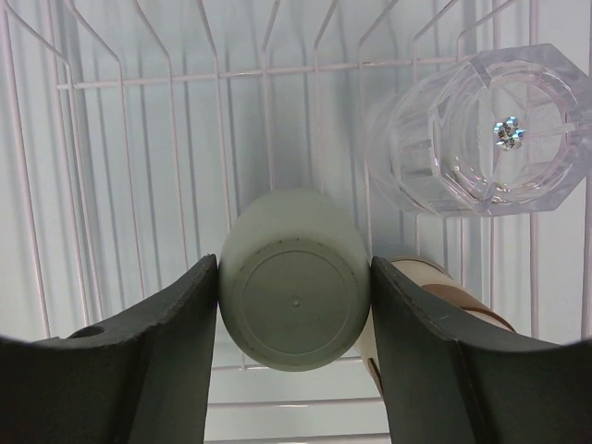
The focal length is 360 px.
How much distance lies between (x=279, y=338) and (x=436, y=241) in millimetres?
161

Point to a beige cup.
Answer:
(444, 296)

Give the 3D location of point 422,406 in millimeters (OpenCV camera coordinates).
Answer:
(29, 43, 85)

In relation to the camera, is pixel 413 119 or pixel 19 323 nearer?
pixel 413 119

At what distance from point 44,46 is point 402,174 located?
252 millimetres

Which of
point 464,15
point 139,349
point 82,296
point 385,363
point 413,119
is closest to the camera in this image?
point 139,349

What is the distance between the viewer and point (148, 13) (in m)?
0.239

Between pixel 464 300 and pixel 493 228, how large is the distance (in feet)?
0.322

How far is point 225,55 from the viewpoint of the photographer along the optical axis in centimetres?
24.1

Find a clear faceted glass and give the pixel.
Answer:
(481,129)

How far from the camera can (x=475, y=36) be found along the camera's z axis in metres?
0.236

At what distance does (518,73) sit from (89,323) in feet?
0.974

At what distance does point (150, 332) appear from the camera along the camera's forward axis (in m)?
0.078

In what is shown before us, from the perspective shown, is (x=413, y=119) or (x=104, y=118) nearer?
(x=413, y=119)

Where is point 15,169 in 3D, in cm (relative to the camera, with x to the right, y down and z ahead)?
(-20.0, -3.8, 25.1)

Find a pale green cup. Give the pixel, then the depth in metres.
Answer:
(294, 282), 0.124 metres

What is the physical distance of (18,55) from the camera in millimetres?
243

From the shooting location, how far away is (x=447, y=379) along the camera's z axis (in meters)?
0.070

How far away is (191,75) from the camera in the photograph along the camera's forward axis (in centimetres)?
24.1

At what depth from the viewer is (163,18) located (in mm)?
239

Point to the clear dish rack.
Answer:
[139,139]
